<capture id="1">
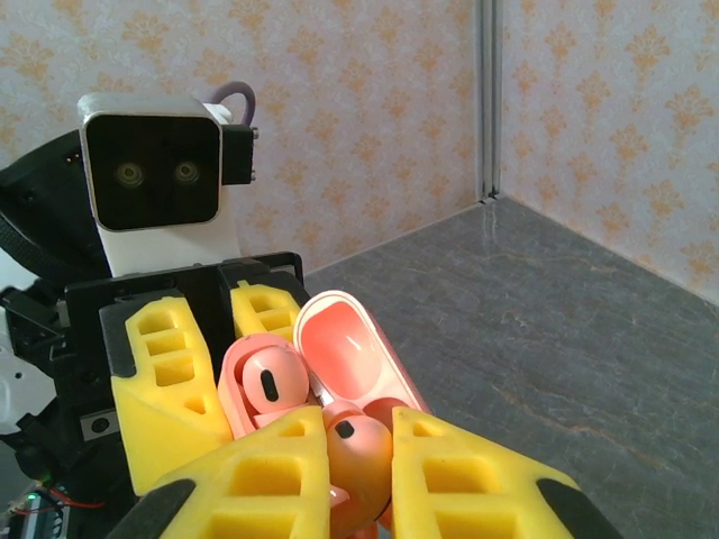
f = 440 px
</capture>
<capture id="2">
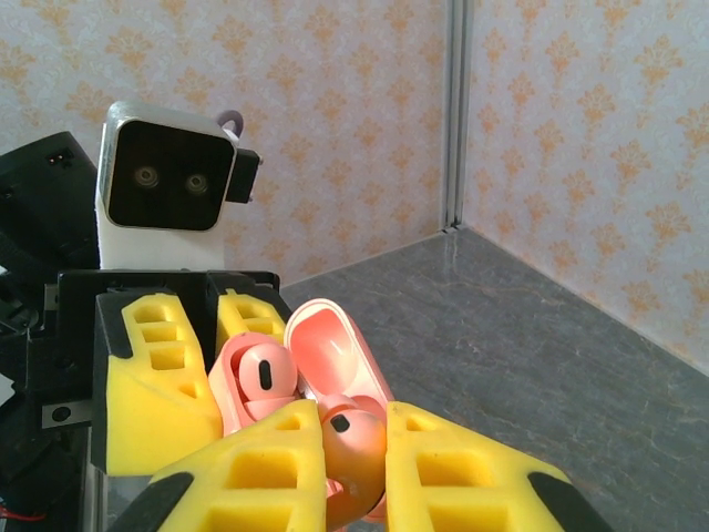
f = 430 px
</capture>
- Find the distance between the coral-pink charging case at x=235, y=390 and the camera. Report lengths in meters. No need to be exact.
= 0.11
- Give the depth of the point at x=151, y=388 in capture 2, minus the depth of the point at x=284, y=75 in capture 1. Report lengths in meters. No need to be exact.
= -0.57
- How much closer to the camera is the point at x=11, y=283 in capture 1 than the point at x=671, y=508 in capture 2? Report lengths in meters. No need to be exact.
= 0.16
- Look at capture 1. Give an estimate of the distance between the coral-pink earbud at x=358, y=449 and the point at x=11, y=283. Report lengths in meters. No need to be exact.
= 0.27
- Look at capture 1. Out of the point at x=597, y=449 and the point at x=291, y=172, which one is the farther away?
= point at x=291, y=172
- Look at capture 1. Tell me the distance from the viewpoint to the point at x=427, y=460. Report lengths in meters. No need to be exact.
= 0.07
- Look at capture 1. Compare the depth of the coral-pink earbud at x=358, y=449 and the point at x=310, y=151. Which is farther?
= point at x=310, y=151
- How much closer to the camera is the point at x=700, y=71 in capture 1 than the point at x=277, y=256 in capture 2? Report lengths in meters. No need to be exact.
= 0.33
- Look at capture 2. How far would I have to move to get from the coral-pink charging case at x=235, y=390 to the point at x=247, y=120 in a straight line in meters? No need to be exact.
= 0.67
